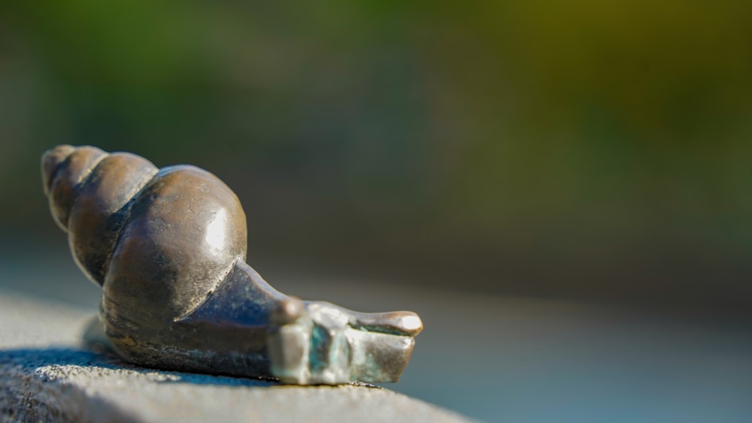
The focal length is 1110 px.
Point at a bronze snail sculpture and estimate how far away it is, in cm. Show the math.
Location: (201, 280)
Opposite edges: (42, 175), (397, 379)
Span in the image = √((397 - 42)² + (379 - 175)²) = 409 px
Actual span ≈ 8.0 cm
Distance = focal length × actual span / span in the image = 1110 × 8.0 / 409 = 21.7 cm
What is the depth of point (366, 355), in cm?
21.3
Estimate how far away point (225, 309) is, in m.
0.214
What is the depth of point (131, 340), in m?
0.220
